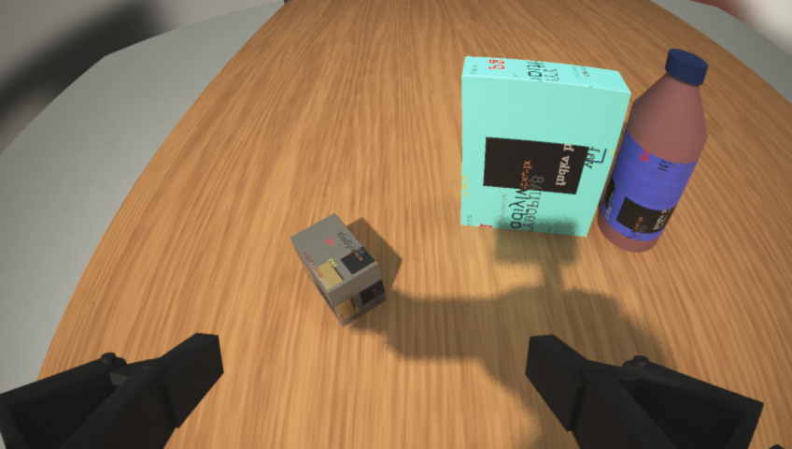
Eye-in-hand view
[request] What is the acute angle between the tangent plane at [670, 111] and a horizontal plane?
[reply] ~60°
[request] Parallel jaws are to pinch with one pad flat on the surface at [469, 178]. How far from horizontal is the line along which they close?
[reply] ~0°
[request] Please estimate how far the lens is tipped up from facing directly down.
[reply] ~43°
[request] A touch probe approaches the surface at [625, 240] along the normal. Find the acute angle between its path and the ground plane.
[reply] ~0°
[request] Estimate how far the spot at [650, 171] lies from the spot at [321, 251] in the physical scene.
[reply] ~24.1 cm
